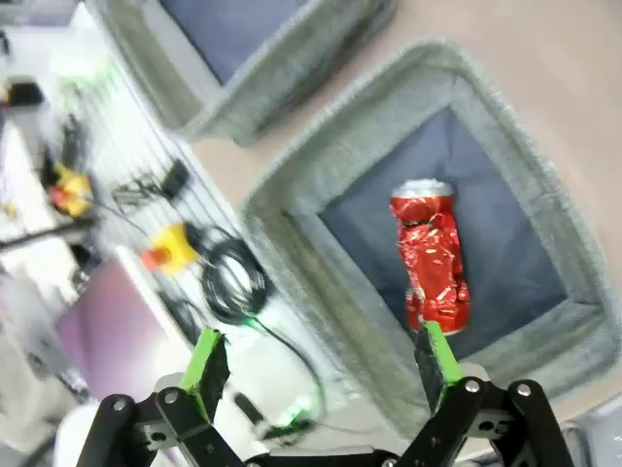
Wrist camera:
Query: Please tell me the depth of the red can near [430, 255] as seen from the camera.
(1) 17.2 cm (2) 26.6 cm
Result: 2
Query: Please tell me the depth of the basket near [321, 165] as seen from the camera.
(1) 236.5 cm (2) 121.3 cm (3) 32.0 cm (4) 62.3 cm
Result: 3
Query: Please tell me the depth of the point at [112, 384] as seen from the camera.
(1) 134.7 cm (2) 70.7 cm (3) 256.6 cm (4) 488.9 cm
Result: 2
Query: Please tell me the depth of the point at [602, 172] as seen from the camera.
(1) 12.3 cm (2) 6.7 cm (3) 22.6 cm (4) 41.8 cm
Result: 3
Query: Please tell me the depth of the point at [513, 308] as seen from the camera.
(1) 28.1 cm (2) 58.3 cm
Result: 1
Query: Please tell me the depth of the point at [565, 197] as seen from the camera.
(1) 2.7 cm (2) 5.1 cm (3) 18.3 cm (4) 9.6 cm
Result: 3
